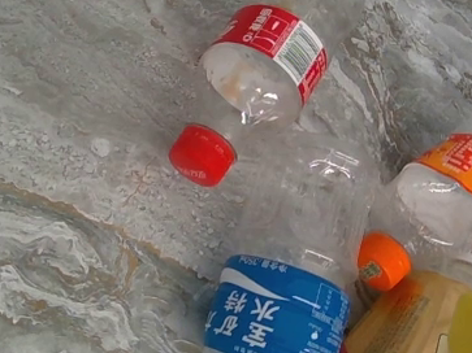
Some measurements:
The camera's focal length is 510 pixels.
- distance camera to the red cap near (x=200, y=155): 24.7 centimeters.
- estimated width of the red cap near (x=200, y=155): 2.9 centimeters.
